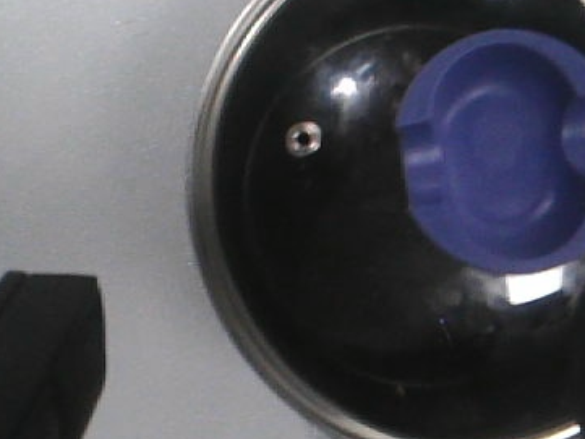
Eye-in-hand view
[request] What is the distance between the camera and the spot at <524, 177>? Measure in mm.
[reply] 204
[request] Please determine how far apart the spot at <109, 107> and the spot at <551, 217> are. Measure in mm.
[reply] 204
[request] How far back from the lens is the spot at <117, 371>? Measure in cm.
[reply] 32.9
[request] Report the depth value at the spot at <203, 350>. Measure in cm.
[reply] 33.2
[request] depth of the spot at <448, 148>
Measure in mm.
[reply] 203
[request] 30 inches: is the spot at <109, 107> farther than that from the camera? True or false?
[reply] False
